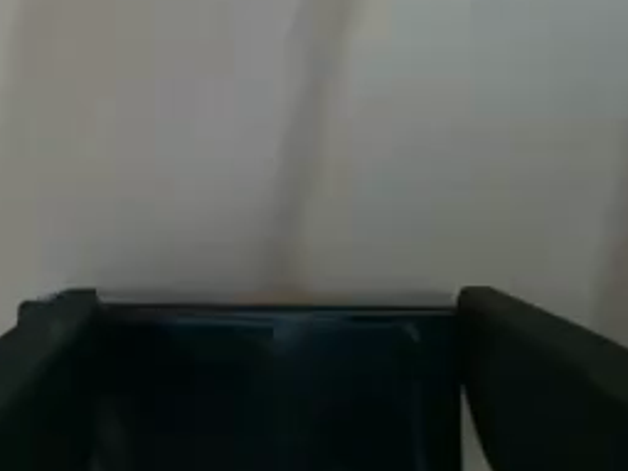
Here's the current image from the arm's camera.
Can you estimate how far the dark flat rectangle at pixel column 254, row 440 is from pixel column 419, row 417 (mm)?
Best guess: 22 millimetres.
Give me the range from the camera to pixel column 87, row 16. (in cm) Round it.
Approximately 12 centimetres.
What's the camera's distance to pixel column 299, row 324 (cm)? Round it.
I'd say 11 centimetres.
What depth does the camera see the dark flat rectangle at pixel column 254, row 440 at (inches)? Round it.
Around 4 inches.
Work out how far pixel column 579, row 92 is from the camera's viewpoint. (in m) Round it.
Pixel column 579, row 92 sits about 0.12 metres away.
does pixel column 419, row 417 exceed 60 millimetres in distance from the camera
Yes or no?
yes
